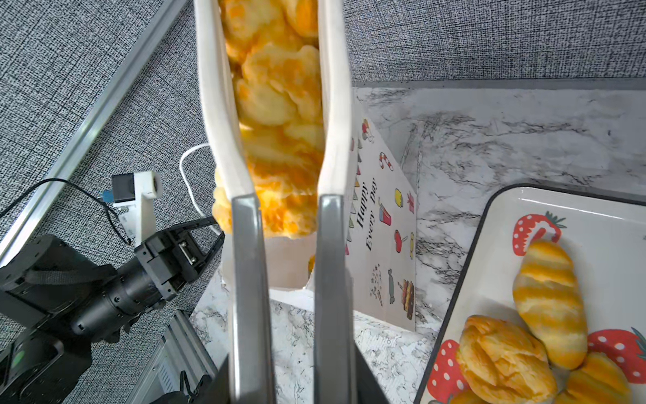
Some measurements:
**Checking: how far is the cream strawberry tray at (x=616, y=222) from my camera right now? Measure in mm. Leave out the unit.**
359

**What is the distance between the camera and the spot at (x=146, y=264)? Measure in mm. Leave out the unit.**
279

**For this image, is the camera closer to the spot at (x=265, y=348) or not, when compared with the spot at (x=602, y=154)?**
Yep

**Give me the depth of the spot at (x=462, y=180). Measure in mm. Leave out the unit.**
477

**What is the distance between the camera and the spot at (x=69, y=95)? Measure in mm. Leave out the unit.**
464

